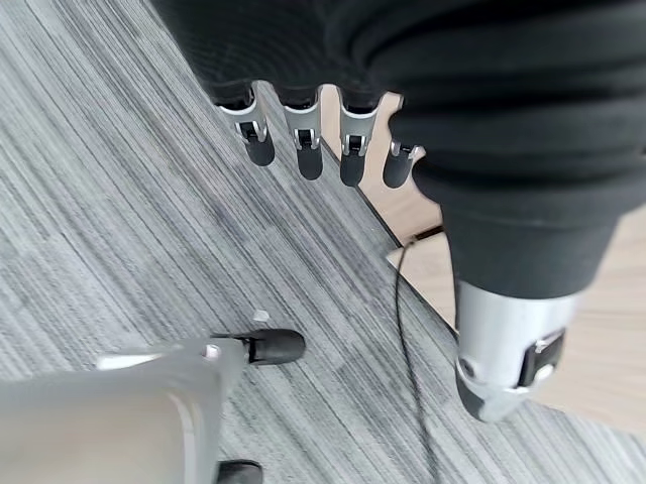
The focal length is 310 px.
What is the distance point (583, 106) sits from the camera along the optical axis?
0.05m

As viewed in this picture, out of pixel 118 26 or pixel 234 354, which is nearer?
pixel 234 354

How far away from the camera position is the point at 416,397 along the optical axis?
2.172 ft

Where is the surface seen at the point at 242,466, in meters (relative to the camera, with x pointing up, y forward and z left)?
(-0.374, 0.570, 0.157)

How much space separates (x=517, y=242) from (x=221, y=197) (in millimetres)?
640

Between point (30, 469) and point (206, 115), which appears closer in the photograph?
point (30, 469)

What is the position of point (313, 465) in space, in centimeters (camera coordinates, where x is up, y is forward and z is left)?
(-39.2, 60.0, 3.1)

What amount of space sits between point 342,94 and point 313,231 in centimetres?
53.8

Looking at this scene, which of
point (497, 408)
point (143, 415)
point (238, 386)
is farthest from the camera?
point (238, 386)

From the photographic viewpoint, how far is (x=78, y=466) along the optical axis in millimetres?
102

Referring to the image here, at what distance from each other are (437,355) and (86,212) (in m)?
0.75

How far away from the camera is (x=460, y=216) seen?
6.8cm

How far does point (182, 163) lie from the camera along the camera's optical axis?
62.9cm

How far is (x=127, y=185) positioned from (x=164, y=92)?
8.12 inches

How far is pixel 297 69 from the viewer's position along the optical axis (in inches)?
2.97

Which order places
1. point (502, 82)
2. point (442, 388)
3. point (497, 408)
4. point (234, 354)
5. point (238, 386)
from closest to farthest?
point (502, 82)
point (497, 408)
point (234, 354)
point (238, 386)
point (442, 388)

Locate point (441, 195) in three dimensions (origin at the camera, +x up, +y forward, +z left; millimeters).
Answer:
(14, 69, -24)

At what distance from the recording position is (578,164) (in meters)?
0.05

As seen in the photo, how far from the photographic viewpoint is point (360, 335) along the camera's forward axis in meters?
0.66

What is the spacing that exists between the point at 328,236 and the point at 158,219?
332 millimetres

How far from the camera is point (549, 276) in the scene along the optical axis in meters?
0.06

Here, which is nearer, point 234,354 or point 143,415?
point 143,415

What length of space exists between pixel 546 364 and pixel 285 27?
95 mm
